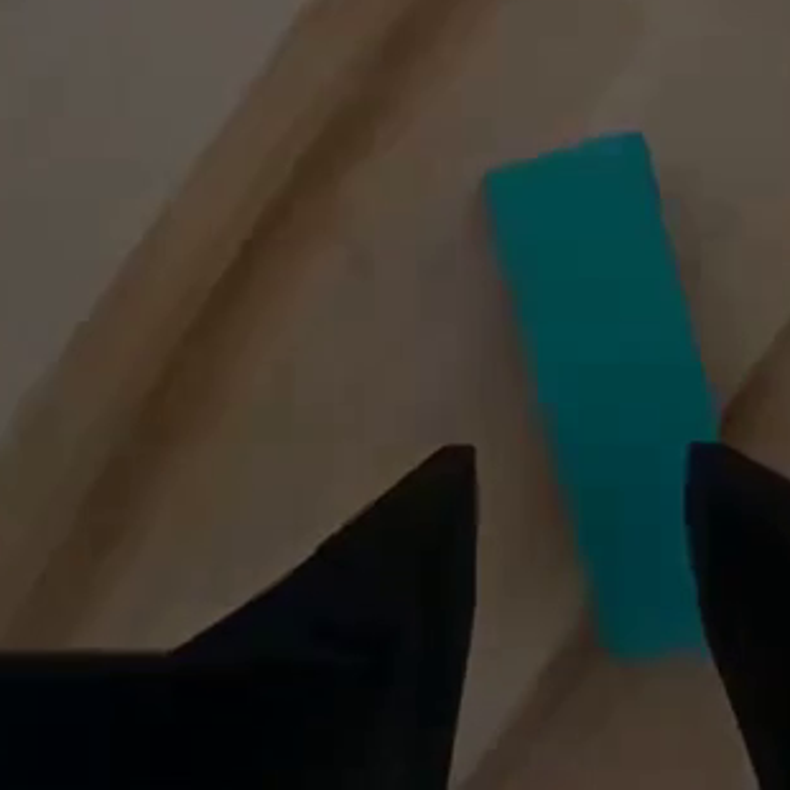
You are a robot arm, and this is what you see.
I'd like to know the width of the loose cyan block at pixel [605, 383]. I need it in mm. 26 millimetres
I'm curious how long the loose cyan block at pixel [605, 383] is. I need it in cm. 7.9 centimetres
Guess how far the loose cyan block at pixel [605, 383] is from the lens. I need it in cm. 12.4 centimetres
